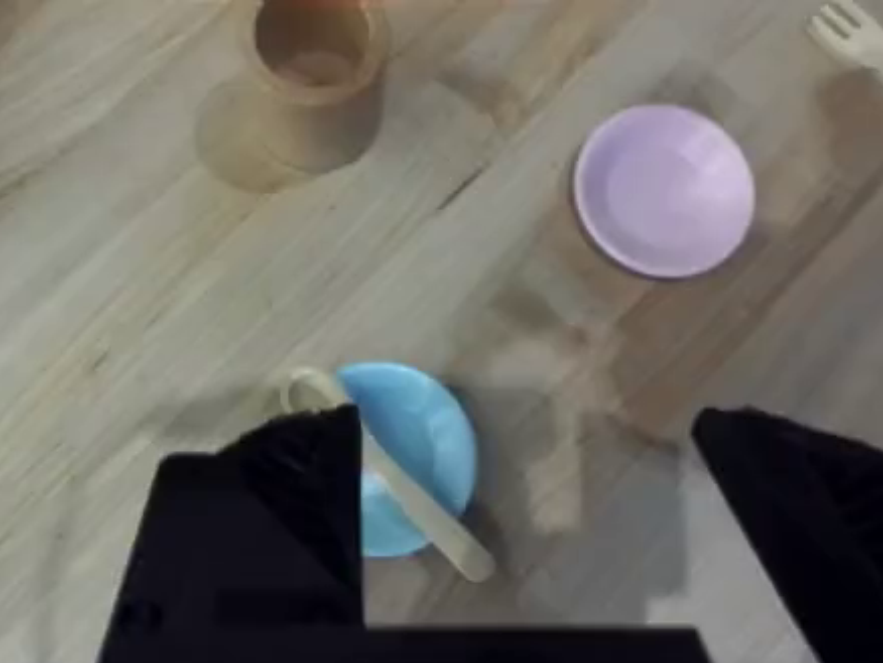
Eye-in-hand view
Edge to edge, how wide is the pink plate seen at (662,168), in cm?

Approx. 7.9cm.

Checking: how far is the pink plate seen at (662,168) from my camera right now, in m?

Approx. 0.330m.

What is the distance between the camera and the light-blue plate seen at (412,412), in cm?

Approx. 30.6cm.

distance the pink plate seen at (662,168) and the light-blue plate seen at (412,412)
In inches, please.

Approx. 6.3in.

